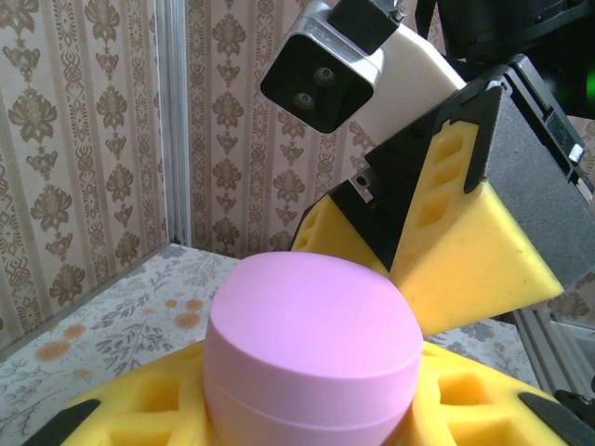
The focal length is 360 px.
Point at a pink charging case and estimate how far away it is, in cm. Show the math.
Pixel: (314, 341)
Opposite edges: (204, 348), (421, 348)
Apparent span = 421 − 204 = 217 px
Actual span ≈ 4.1 cm
Distance from the camera = focal length × actual span ÷ apparent span = 360 × 4.1 ÷ 217 = 6.8 cm
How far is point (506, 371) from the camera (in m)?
0.538
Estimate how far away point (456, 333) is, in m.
0.609
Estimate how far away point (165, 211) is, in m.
0.817
